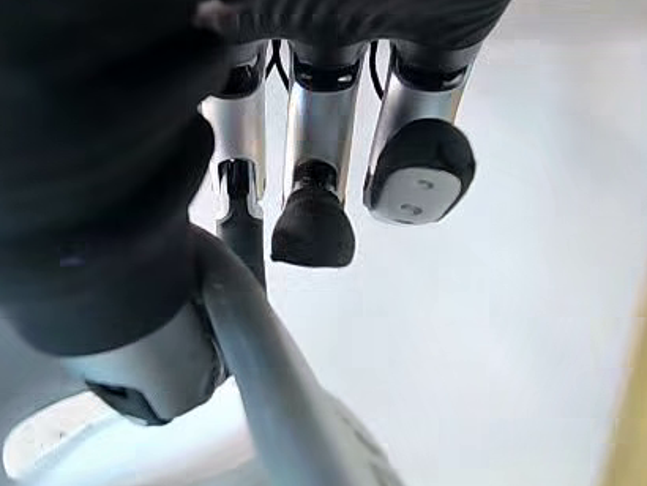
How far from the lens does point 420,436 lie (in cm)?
49.3

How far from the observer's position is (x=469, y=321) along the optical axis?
1.447 ft

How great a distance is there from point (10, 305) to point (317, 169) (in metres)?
0.101

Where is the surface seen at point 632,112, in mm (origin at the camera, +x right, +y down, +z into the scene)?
(212, -91, 346)

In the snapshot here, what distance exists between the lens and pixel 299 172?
14.9 centimetres

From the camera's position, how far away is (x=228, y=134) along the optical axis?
0.431 feet

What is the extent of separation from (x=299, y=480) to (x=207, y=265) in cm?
4.0

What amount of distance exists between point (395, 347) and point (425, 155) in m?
0.393

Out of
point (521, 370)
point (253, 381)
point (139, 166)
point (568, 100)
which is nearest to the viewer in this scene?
point (139, 166)

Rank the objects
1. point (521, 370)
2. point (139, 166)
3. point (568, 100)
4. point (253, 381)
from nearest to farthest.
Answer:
point (139, 166) < point (253, 381) < point (568, 100) < point (521, 370)

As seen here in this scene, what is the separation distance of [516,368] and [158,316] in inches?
16.01

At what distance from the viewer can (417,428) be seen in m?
0.492

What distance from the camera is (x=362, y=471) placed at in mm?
76

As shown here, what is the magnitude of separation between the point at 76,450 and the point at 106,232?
0.358 ft

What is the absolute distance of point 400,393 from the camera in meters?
0.496

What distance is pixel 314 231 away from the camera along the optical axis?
143 millimetres

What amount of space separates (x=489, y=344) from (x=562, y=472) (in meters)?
0.113

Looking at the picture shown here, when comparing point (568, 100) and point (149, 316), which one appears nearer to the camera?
point (149, 316)

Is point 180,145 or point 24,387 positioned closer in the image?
point 180,145

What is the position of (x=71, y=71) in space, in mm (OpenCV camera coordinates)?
(-26, -18, 45)

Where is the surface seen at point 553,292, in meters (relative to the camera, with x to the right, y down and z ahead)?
(0.179, 0.038, 0.399)

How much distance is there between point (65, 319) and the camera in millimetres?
67

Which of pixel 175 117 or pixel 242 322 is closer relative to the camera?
pixel 175 117
